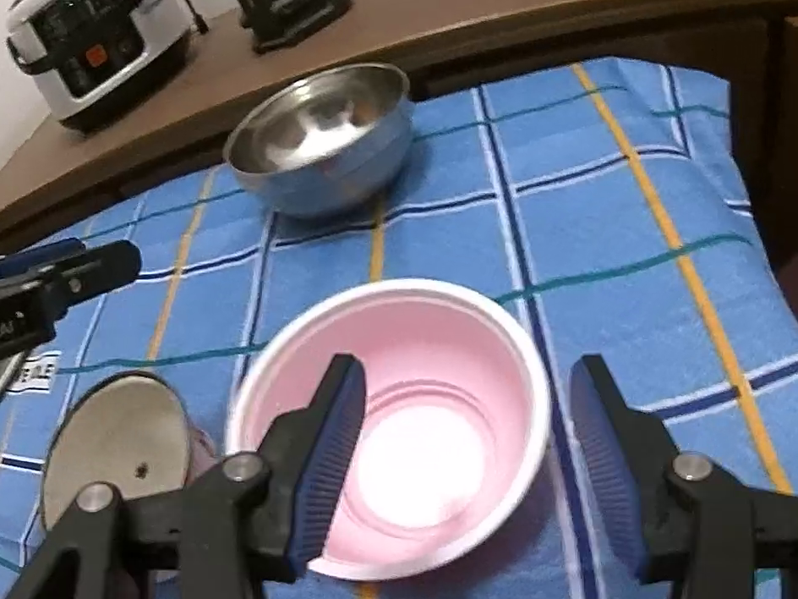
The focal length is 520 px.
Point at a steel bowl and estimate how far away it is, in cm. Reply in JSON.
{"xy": [316, 164], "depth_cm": 26.9}
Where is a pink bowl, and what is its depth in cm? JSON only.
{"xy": [452, 442], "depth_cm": 20.4}
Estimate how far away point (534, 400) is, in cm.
15.6
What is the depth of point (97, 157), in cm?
43.5
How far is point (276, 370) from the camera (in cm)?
19.3
